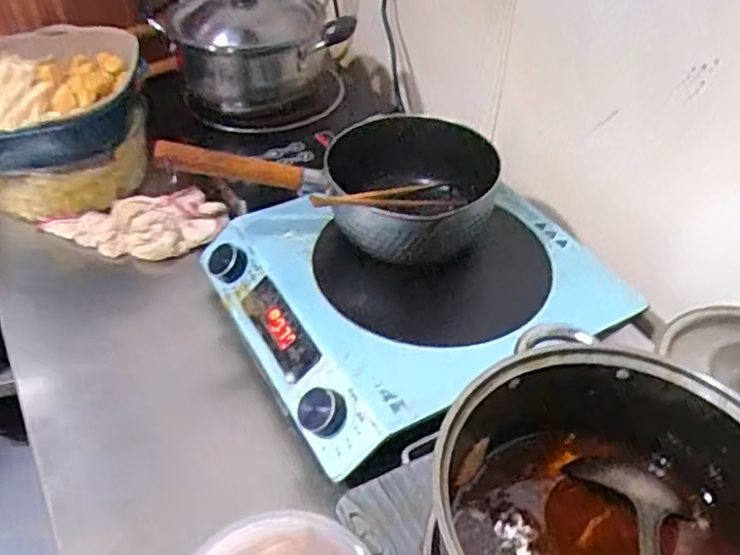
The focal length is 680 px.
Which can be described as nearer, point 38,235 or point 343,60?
point 38,235

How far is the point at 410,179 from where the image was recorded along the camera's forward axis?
74.4cm

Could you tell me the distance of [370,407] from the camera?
1.912 ft

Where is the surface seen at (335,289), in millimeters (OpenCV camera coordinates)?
(-35, 13, 698)

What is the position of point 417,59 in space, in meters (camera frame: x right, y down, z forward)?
(0.067, -0.308, 0.954)

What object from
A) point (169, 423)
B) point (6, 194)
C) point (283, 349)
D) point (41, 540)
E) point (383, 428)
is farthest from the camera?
point (41, 540)

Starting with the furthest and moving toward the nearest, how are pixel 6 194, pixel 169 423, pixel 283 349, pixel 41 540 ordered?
1. pixel 41 540
2. pixel 169 423
3. pixel 6 194
4. pixel 283 349

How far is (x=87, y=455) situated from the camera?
1.03 meters

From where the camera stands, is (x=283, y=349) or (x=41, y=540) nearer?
(x=283, y=349)

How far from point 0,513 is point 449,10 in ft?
4.44

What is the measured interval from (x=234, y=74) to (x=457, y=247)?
0.39 m

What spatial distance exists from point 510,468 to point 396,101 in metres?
0.57

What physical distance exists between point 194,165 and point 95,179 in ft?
0.71

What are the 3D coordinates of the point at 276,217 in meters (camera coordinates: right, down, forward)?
(-0.105, -0.068, 0.759)

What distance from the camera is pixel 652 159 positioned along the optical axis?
70.5cm

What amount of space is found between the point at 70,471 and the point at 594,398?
85.6 cm

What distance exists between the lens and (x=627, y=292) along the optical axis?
68.1cm

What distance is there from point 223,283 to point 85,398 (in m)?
0.43

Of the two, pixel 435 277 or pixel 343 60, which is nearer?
pixel 435 277

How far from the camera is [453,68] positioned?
0.99 m

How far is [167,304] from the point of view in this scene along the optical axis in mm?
843

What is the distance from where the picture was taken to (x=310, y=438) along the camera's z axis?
0.58 meters

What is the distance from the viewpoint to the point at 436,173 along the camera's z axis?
2.445 feet
